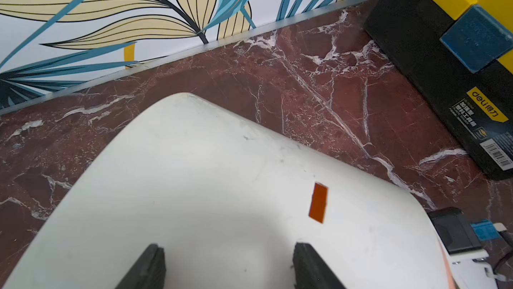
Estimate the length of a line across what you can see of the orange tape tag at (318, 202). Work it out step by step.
Actual size ≈ 1.8 cm
Opposite edges: (315, 220), (322, 184)
Apparent size = sqrt((322 - 315)^2 + (220 - 184)^2) = 37 px
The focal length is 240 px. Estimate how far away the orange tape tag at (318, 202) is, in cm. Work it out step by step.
Depth = focal length * actual size / apparent size = 240 * 1.8 / 37 = 11.7 cm
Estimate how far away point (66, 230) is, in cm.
10.4
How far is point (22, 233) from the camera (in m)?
0.33
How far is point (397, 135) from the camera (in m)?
0.40
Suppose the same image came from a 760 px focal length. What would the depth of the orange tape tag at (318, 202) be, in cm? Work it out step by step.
Depth = focal length * actual size / apparent size = 760 * 1.8 / 37 = 37.0 cm
